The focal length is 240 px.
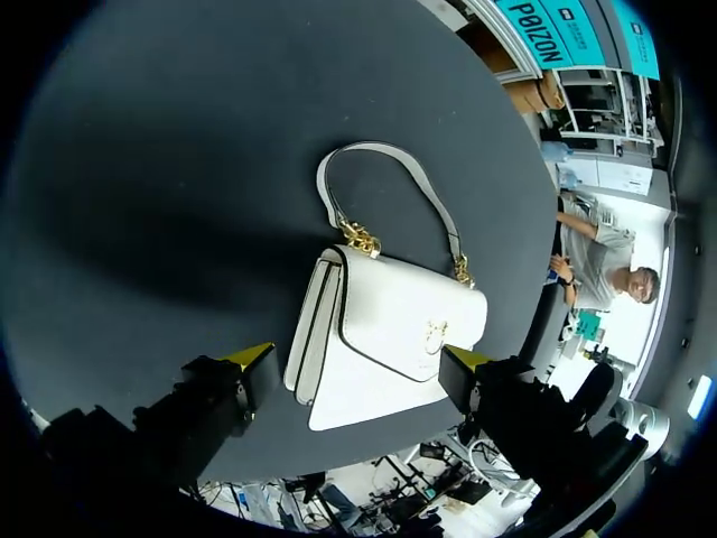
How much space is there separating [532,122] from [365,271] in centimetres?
320.0

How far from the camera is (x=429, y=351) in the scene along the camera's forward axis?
0.191m

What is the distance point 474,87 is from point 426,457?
2255 millimetres

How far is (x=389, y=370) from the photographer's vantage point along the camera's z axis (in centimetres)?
17.1

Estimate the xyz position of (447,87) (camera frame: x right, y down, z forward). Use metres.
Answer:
(0.110, -0.220, 0.214)

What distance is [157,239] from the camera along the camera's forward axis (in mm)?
118

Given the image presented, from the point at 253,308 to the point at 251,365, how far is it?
0.093 meters

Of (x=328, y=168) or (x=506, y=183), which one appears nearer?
(x=328, y=168)

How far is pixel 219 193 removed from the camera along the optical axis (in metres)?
0.135

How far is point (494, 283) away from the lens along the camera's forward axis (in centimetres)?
34.7

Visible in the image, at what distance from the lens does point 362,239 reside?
0.581ft

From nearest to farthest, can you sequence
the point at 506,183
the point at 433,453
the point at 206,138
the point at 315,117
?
the point at 206,138 → the point at 315,117 → the point at 506,183 → the point at 433,453

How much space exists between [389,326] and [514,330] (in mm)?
486

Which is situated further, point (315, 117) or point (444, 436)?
point (444, 436)

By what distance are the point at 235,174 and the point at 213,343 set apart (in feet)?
0.416

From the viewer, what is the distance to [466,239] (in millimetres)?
278

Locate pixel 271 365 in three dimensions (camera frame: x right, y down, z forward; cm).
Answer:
(-4.0, 4.5, 9.8)

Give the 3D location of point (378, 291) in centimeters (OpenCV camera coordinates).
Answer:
(1.3, 1.6, 15.7)

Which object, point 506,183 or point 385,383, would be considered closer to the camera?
point 385,383

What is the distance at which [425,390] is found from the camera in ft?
0.677

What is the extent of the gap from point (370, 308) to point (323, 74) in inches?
7.47

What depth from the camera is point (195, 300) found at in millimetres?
140

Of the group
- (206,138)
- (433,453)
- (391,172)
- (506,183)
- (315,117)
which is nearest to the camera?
(206,138)
